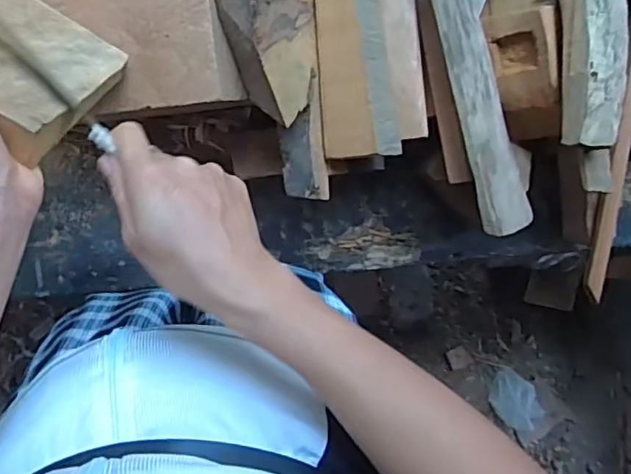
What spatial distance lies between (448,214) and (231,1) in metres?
0.35

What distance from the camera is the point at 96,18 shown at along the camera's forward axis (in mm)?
443

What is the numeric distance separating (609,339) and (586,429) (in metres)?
0.25

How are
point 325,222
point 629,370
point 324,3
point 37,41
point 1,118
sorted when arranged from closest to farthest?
1. point 1,118
2. point 37,41
3. point 324,3
4. point 325,222
5. point 629,370

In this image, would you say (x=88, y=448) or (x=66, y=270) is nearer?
(x=88, y=448)

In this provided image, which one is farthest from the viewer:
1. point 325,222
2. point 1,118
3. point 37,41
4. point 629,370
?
point 629,370

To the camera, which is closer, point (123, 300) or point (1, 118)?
point (1, 118)

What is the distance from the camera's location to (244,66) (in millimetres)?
477

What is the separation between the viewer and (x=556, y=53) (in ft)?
1.86

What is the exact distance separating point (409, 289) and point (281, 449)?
100.6cm

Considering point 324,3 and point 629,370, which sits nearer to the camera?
point 324,3

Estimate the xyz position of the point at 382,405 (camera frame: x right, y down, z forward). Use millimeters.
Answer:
(35, 90, 323)

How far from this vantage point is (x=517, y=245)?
0.71 m

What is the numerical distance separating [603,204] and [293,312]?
1.480 feet

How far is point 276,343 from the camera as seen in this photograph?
330 mm

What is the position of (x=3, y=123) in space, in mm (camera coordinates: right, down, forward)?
(-185, -67, 325)

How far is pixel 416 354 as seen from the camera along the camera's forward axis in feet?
4.56

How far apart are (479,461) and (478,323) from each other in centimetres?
115.2

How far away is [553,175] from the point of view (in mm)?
690

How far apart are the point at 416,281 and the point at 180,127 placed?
2.759 feet

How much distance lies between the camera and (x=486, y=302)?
1424mm

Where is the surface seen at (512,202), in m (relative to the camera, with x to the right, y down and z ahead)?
(0.195, -0.036, 0.590)

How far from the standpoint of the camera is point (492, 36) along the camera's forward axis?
1.902 feet
